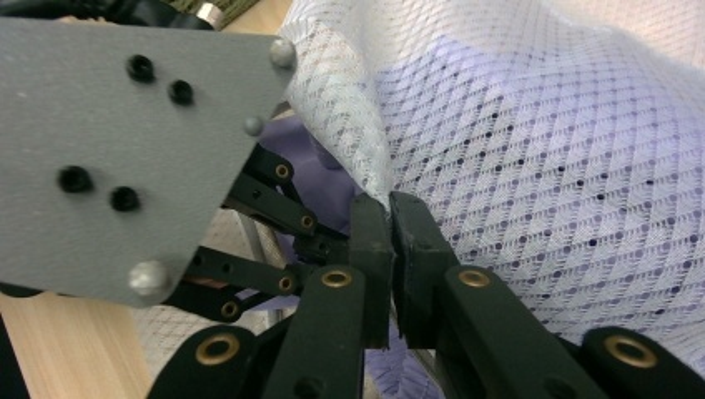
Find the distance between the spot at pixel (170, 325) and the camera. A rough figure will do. ~19 cm
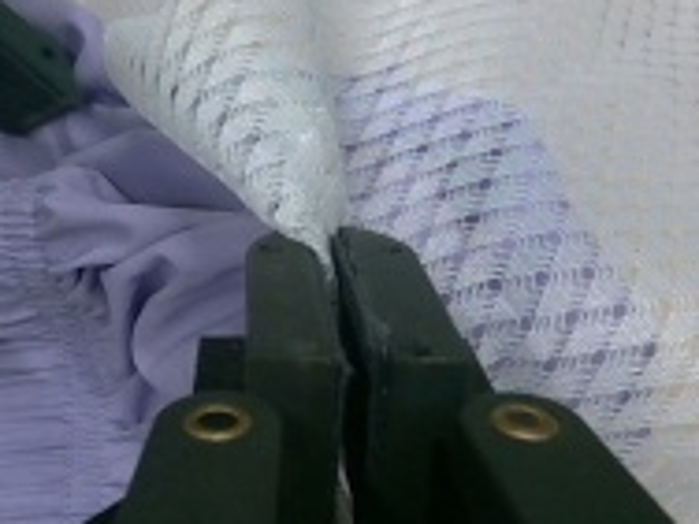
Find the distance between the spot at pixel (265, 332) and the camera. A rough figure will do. ~8 cm
